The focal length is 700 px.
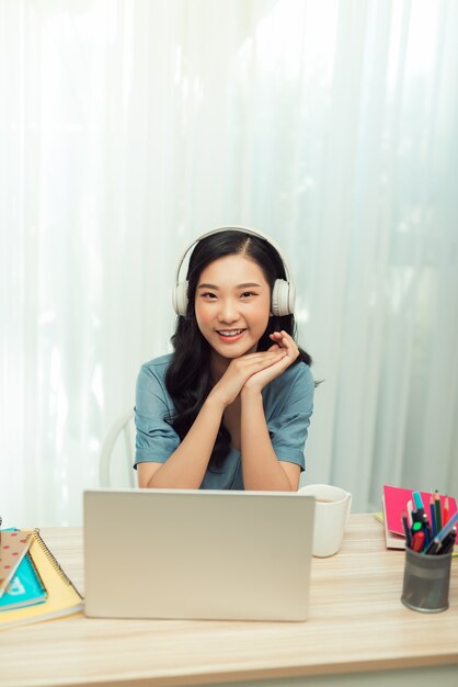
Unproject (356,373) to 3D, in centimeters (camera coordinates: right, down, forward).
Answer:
(45, 11, 243)

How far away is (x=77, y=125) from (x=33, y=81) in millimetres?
173

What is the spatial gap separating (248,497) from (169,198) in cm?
146

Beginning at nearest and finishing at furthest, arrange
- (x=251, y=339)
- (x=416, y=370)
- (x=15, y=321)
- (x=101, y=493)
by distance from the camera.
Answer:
1. (x=101, y=493)
2. (x=251, y=339)
3. (x=15, y=321)
4. (x=416, y=370)

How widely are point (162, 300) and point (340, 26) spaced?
1.04 meters

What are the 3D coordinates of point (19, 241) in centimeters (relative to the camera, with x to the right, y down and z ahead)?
(-65, -31, 215)

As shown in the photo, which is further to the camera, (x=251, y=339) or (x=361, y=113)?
(x=361, y=113)

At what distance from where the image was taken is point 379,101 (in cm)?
230

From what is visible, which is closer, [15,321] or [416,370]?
[15,321]

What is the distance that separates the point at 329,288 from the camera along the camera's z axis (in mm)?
2359

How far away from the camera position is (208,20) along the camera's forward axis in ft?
7.02

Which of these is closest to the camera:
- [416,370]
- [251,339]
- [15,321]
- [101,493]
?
[101,493]

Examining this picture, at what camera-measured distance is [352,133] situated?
2.29 meters

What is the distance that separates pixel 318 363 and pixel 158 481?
1176 mm

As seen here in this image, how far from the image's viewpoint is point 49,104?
2.12 m

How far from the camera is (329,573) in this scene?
1093mm

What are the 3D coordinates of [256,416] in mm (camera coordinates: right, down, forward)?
(55, 143, 1370)

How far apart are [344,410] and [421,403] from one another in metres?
0.34

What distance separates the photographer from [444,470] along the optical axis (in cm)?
261

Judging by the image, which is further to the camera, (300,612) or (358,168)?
(358,168)

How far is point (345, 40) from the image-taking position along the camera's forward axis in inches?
88.0

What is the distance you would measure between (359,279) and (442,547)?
1521 mm

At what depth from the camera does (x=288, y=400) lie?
152 centimetres
